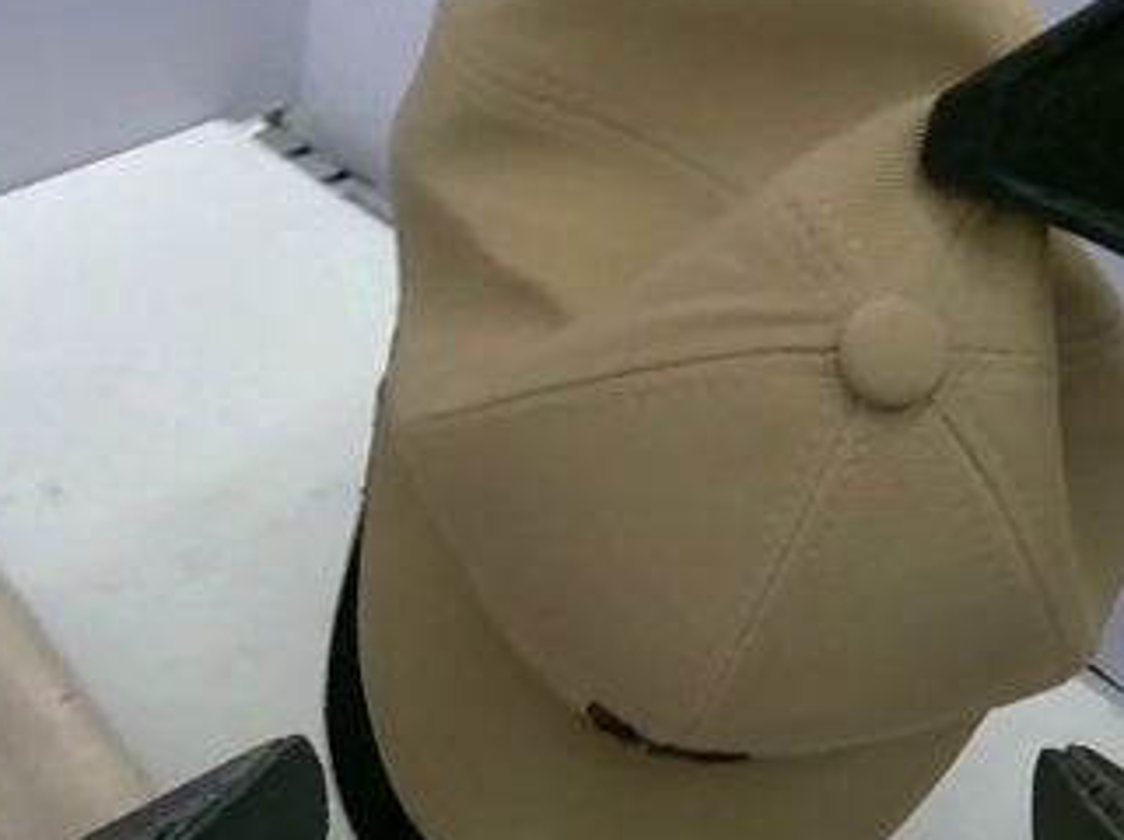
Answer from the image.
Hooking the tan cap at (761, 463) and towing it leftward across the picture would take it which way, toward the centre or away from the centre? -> toward the centre
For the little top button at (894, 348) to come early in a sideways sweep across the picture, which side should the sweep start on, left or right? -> right
